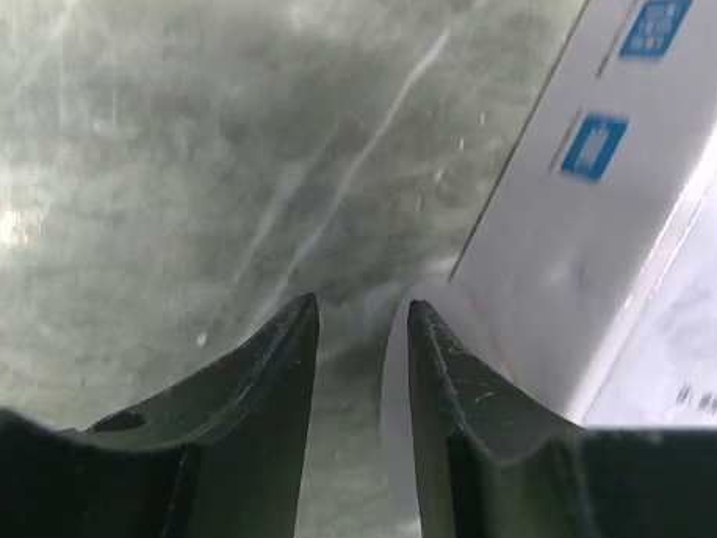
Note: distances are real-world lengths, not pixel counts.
the point at (241, 260) distance from the point at (14, 8): 7.1 cm
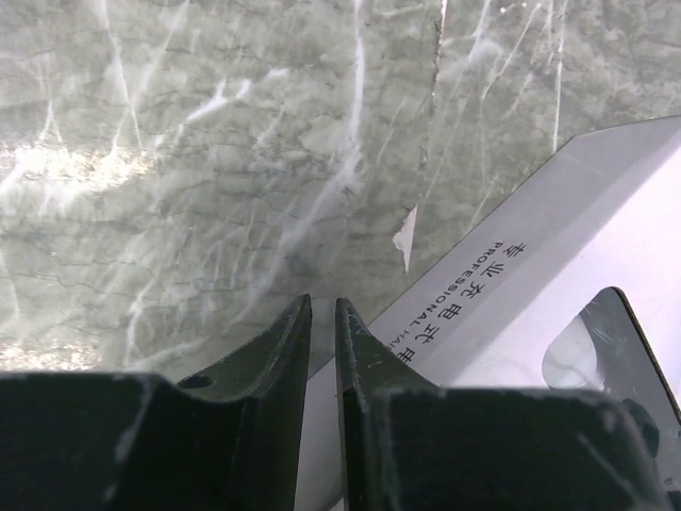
the point at (197, 360) distance from the point at (185, 352): 0.5 cm
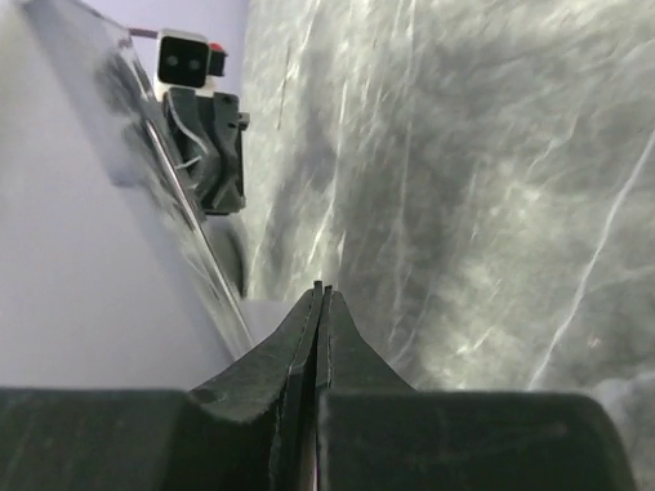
the point at (405, 250) distance from the point at (446, 130): 7.0 cm
